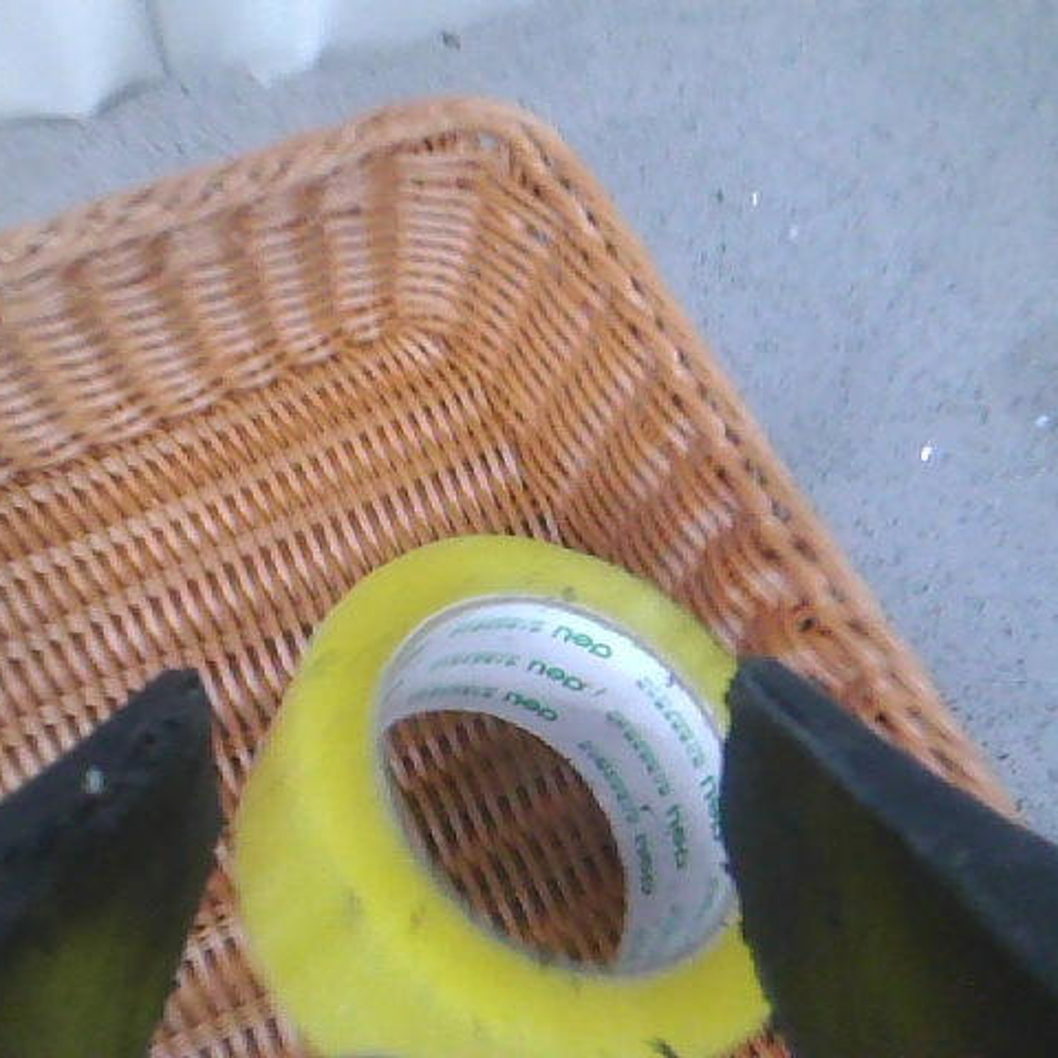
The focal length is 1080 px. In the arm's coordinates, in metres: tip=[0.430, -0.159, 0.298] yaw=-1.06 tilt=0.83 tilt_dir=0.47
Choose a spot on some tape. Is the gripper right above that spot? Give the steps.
Tape: at (530, 633)
Spot straight below the gripper: (424, 891)
Gap right in the picture ~ 0.023 m
Gap up in the picture ~ 0.055 m
Picture right, in the arm's axes = (cos(yaw), sin(yaw)) = (cos(-1.06), sin(-1.06)) = (0.489, -0.872)
Picture up, in the arm's axes = (-sin(yaw), cos(yaw)) = (0.872, 0.489)
Move = gap right * picture right + gap up * picture up = 0.023 * (0.489, -0.872) + 0.055 * (0.872, 0.489) = (0.059, 0.007) m
New position = tip + move = (0.430, -0.159) + (0.059, 0.007) = (0.489, -0.152) m
Length of the move = sqrt(0.059**2 + 0.007**2) = 0.059 m
Lined up (within 0.02 m)? 0.059 >= 0.02, so no
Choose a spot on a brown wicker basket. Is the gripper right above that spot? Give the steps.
Brown wicker basket: at (78, 452)
Spot straight below the gripper: (424, 891)
Gap right in the picture ~ -0.095 m
Gap up in the picture ~ 0.119 m
Picture right, in the arm's axes = (cos(yaw), sin(yaw)) = (cos(-1.06), sin(-1.06)) = (0.489, -0.872)
Picture up, in the arm's axes = (-sin(yaw), cos(yaw)) = (0.872, 0.489)
Move = gap right * picture right + gap up * picture up = -0.095 * (0.489, -0.872) + 0.119 * (0.872, 0.489) = (0.057, 0.141) m
New position = tip + move = (0.430, -0.159) + (0.057, 0.141) = (0.487, -0.018) m
Length of the move = sqrt(0.057**2 + 0.141**2) = 0.152 m
Lined up (within 0.02 m)? 0.152 >= 0.02, so no
